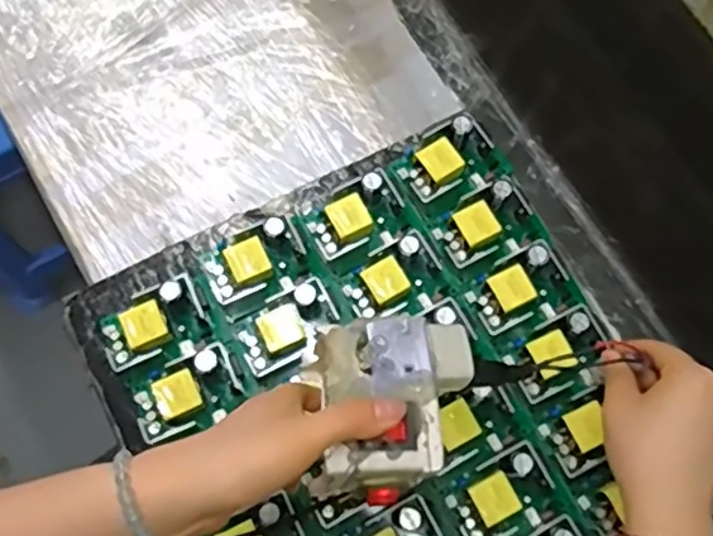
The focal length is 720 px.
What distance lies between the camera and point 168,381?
519mm

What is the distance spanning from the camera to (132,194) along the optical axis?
2.286 feet

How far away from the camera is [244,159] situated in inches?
28.16

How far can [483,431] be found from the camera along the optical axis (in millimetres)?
528

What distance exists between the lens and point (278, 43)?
2.447 feet

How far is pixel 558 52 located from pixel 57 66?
0.517 m

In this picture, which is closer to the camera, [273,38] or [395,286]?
[395,286]

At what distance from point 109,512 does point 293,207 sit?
0.292m

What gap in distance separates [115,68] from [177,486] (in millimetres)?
517

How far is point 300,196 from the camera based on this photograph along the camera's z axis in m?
0.580

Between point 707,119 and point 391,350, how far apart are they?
0.487 metres

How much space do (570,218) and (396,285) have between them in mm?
265

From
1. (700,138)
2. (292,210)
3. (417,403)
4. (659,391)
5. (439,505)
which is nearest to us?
(417,403)

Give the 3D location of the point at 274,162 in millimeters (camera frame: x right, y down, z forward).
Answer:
(-81, -105, 716)

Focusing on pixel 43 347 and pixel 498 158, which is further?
pixel 43 347

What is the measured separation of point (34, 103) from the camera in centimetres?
72.0

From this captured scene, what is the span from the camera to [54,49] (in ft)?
2.421

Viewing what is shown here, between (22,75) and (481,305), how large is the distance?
519 mm

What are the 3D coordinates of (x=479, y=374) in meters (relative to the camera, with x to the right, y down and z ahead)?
(0.075, 0.065, 0.439)

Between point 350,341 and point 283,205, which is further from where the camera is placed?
point 283,205

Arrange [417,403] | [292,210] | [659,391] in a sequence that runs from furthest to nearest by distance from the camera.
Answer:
[292,210] → [659,391] → [417,403]

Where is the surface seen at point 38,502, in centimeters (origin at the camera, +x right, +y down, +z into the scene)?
(-15.1, 11.1, 34.1)

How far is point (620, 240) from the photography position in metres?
0.709
